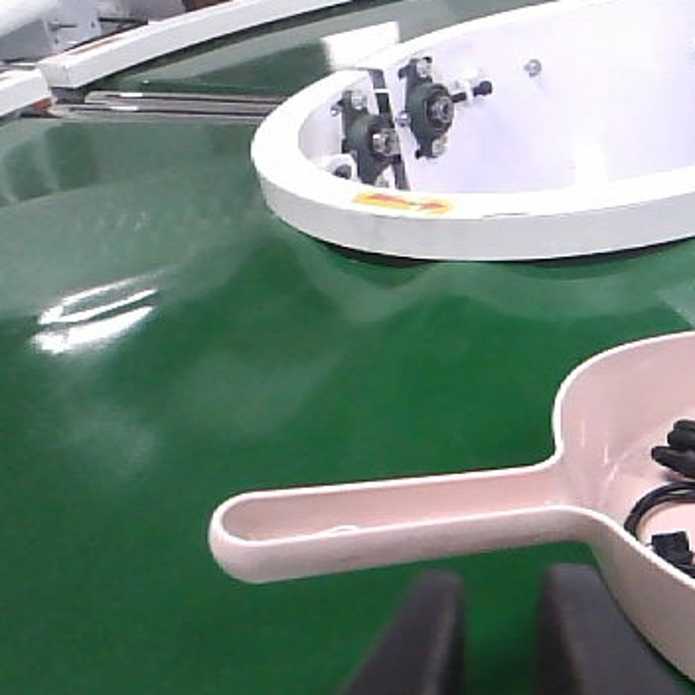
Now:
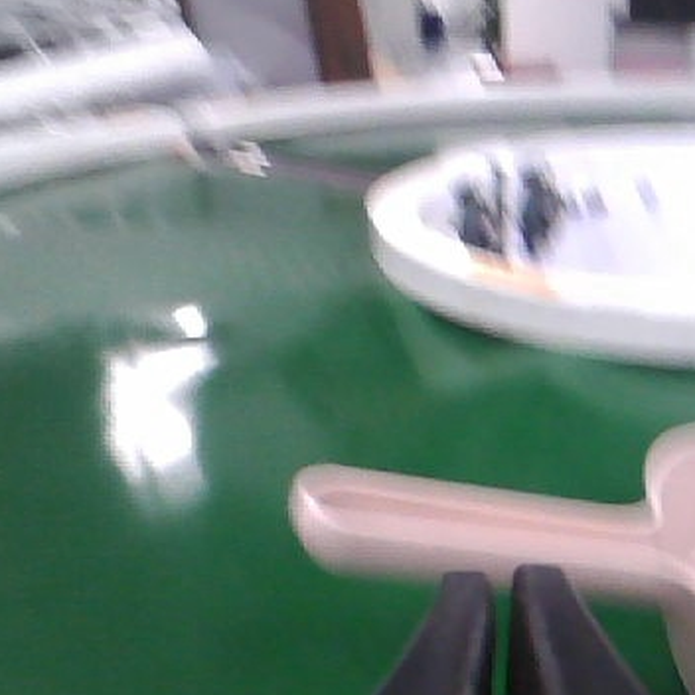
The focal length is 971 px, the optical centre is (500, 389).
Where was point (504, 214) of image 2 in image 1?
[391, 123]
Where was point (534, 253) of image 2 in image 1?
[428, 154]
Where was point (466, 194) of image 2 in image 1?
[350, 107]
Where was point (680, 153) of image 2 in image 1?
[558, 19]
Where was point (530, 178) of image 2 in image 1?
[413, 78]
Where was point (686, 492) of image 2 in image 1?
[591, 403]
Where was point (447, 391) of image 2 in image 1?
[356, 329]
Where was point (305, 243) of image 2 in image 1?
[190, 190]
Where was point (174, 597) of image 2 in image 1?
[118, 597]
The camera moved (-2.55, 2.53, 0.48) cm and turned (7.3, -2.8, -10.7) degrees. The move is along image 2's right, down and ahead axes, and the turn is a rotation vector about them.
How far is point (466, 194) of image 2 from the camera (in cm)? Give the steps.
Same point in image 1: (350, 107)
Lens distortion: small
Corrected for the turn = (350, 107) rotated by (-7.3, 2.8, 10.7) degrees = (443, 220)
Disparity in y = 220 − 194 = 26 px
Pixels from centre = 220 − 389 = -169 px
Depth = (focal length × move down − pixels from centre × move ahead) ÷ disparity = (971 × 2.53 − (-169) × 0.48) ÷ 26 = (2456.63 − (-81.12)) ÷ 26 = 2537.75 ÷ 26 = 97.6 cm
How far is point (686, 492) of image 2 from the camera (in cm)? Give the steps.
Same point in image 1: (591, 403)
Lens distortion: small
Corrected for the turn = (591, 403) rotated by (-7.3, 2.8, 10.7) degrees = (624, 549)
Disparity in x = 624 − 686 = -62 px
Pixels from centre = 624 − 500 = 124 px
Depth = (focal length × move right − pixels from centre × move ahead) ÷ disparity = (971 × (-2.55) − 124 × 0.48) ÷ (-62) = (-2476.05 − 59.52) ÷ (-62) = -2535.57 ÷ (-62) = 40.9 cm
